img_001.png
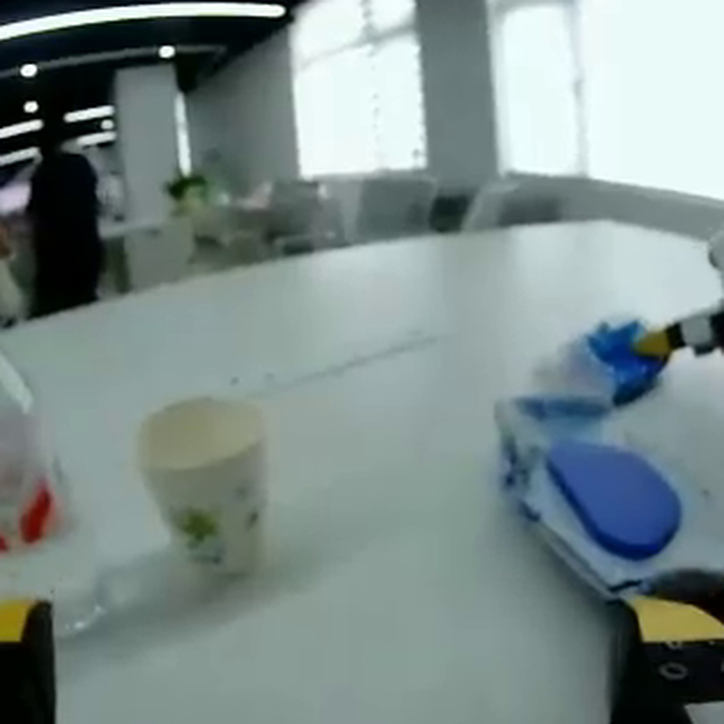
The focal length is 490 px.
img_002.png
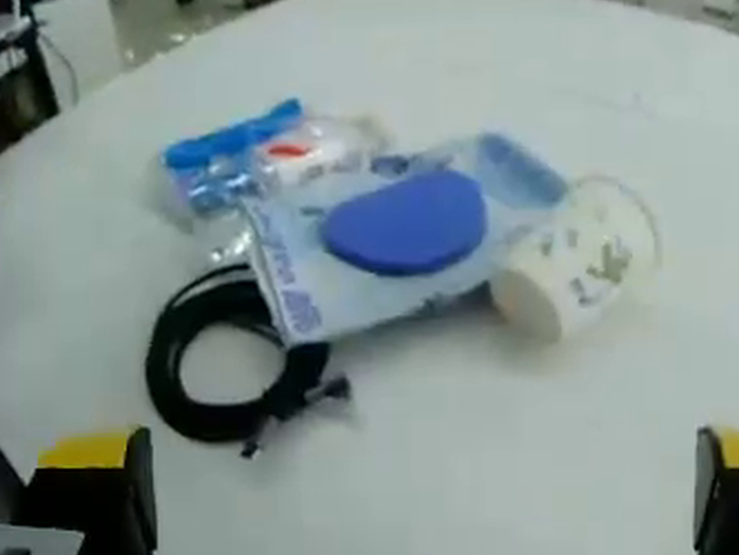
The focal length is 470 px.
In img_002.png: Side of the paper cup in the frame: right.
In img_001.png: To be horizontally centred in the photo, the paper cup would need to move right.
